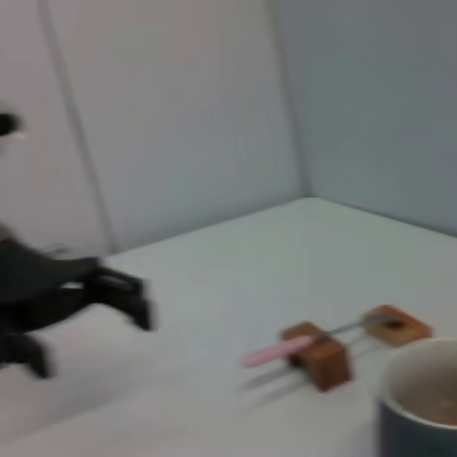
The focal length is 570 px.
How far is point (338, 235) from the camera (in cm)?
77.7
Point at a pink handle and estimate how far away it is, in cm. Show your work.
Location: (287, 347)
Opposite edges: (241, 363), (315, 338)
Size in the image = sqrt((315 - 241)**2 + (363 - 338)**2) = 78 px
Actual size ~ 6.0 cm
Depth = focal length * actual size / size in the image = 570 * 6.0 / 78 = 43.8 cm
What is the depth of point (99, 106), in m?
0.832
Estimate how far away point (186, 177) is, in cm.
90.7
